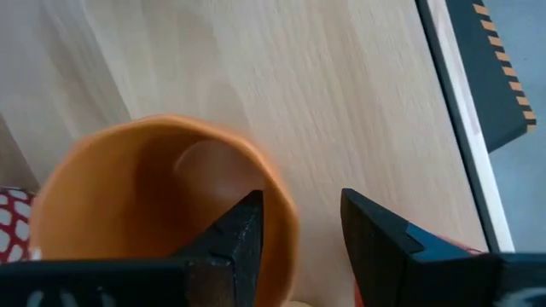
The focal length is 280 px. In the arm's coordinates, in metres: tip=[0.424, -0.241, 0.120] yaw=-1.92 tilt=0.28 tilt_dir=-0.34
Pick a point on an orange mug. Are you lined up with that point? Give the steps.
Orange mug: at (148, 179)
Where the gripper would land: (294, 172)
Offset right in the picture ≈ -0.079 m
Offset up in the picture ≈ 0.002 m
Picture right, in the arm's axes = (cos(yaw), sin(yaw)) = (cos(-1.92), sin(-1.92)) = (-0.342, -0.940)
Picture up, in the arm's axes = (-sin(yaw), cos(yaw)) = (0.940, -0.342)
Move = offset right × picture right + offset up × picture up = -0.079 × (-0.342, -0.940) + 0.002 × (0.940, -0.342) = (0.029, 0.074) m
New position = tip + move = (0.424, -0.241) + (0.029, 0.074) = (0.453, -0.167) m
Length of the move = √(0.029² + 0.074²) = 0.079 m
Lined up (within 0.02 m)? 0.079 ≥ 0.02, so no
